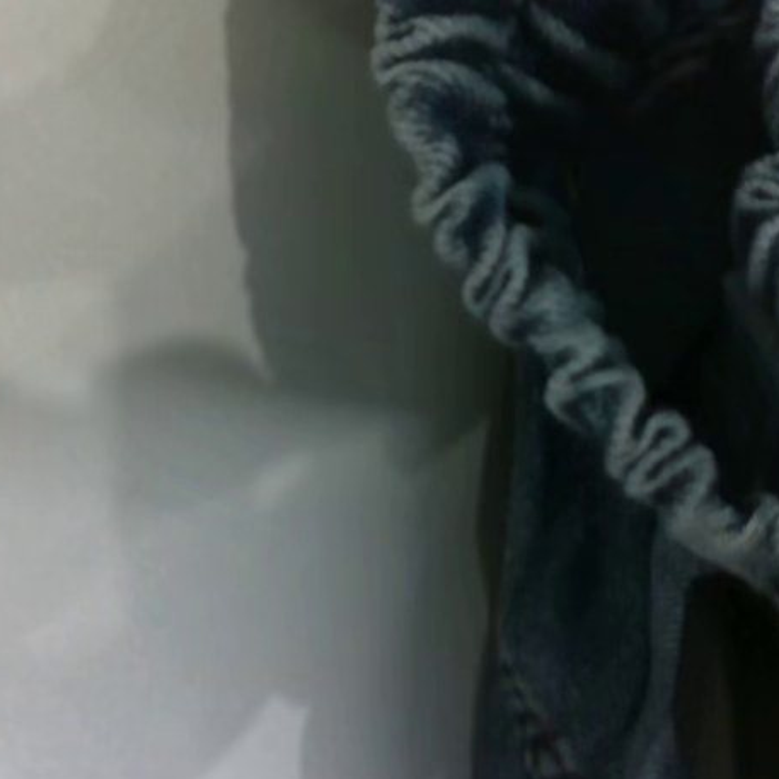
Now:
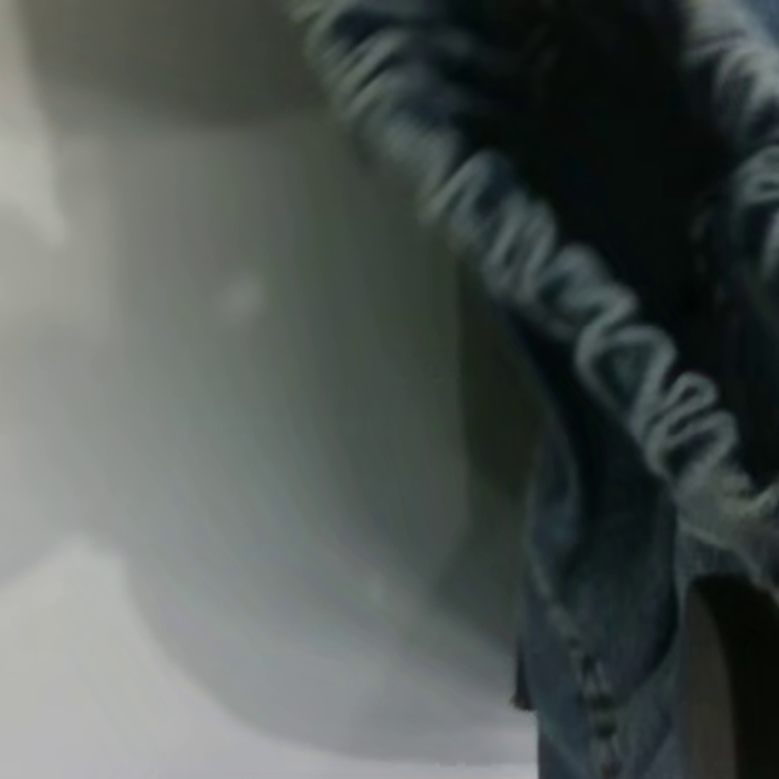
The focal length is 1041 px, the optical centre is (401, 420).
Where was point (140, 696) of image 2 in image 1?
out of view
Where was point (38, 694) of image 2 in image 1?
out of view
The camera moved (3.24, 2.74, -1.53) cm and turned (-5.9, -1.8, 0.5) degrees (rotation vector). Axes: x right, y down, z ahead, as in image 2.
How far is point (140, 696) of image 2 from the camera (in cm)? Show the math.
In image 1: out of view, so can't triangulate
Depth by eye ≈ 19.7 cm
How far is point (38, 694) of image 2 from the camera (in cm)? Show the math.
In image 1: out of view, so can't triangulate
Depth by eye ≈ 17.8 cm
